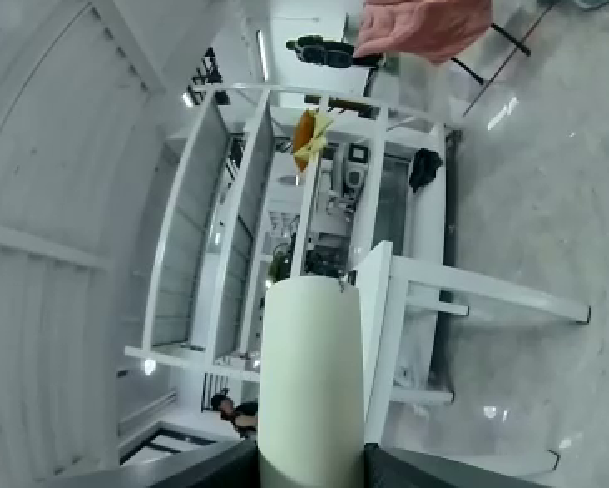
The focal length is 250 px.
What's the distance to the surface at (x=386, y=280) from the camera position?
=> approximately 49 centimeters
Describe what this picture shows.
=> A tilted wide-angle view of a bright room with a pale grey floor, a white shelving unit holding various items, white table legs and a pink-covered seat, with a pale cylinder close to the camera.
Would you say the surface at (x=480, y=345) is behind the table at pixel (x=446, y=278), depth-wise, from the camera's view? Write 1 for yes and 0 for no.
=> 1
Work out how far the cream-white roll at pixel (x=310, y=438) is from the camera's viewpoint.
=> approximately 7 centimeters
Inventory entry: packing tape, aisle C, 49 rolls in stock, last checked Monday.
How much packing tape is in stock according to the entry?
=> There are 49 rolls of packing tape in stock.
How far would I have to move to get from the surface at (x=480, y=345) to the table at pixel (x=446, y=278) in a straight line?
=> approximately 81 centimeters
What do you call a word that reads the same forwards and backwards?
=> A word that reads the same in both directions is called a palindrome.
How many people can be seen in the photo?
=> One
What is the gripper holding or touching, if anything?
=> A cream-white cylinder
